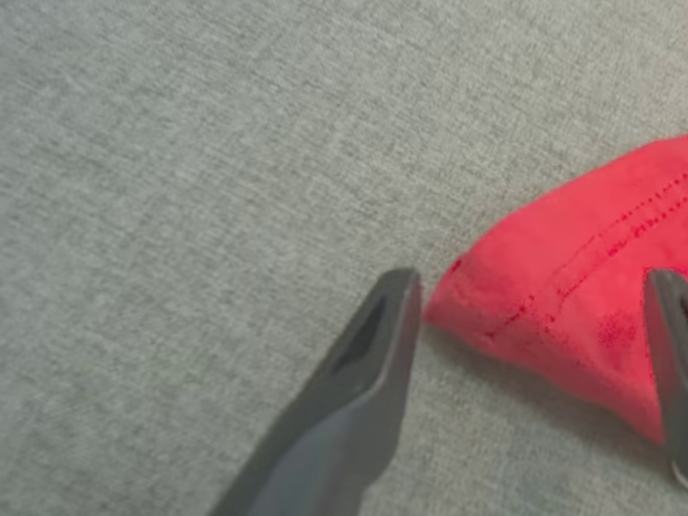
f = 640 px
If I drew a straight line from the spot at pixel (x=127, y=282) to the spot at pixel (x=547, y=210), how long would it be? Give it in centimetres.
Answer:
About 7.7cm.
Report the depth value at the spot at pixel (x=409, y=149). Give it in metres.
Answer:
The spot at pixel (x=409, y=149) sits about 0.139m away.
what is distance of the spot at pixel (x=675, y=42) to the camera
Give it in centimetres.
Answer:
The spot at pixel (x=675, y=42) sits about 16.7cm away.
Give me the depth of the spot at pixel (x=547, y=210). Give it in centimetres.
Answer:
It's about 12.1cm away.
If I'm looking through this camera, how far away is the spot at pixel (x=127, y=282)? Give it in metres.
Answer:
Around 0.123m.
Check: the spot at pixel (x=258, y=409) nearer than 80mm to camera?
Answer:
Nope.
